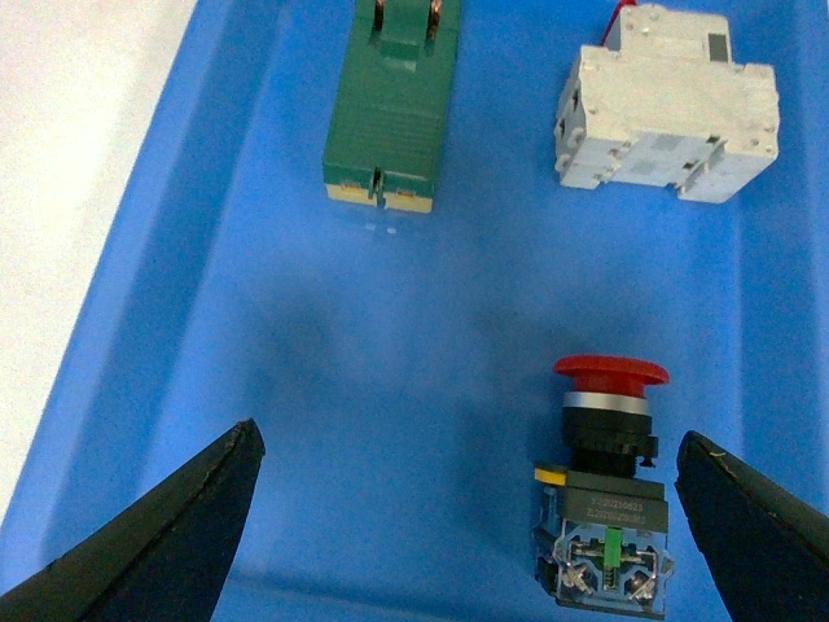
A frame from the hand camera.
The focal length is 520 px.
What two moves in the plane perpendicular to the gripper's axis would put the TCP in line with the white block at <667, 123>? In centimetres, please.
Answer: right: 8.5 and up: 3.7
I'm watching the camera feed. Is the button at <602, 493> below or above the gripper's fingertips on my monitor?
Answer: below
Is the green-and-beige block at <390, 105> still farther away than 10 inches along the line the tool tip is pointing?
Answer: no
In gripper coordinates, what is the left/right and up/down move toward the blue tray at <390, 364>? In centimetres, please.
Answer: left: 1.8 and down: 4.5
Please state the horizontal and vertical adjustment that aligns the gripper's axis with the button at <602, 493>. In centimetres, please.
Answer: right: 4.8 and down: 5.4
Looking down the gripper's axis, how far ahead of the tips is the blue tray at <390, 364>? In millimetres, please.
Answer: 86
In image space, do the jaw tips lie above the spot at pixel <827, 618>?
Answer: yes
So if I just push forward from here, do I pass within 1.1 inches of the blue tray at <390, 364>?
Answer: no
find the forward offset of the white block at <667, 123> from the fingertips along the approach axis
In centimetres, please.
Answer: 12.2
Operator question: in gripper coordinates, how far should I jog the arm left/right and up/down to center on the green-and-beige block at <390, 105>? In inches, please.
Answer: left: 0.7 and up: 1.6
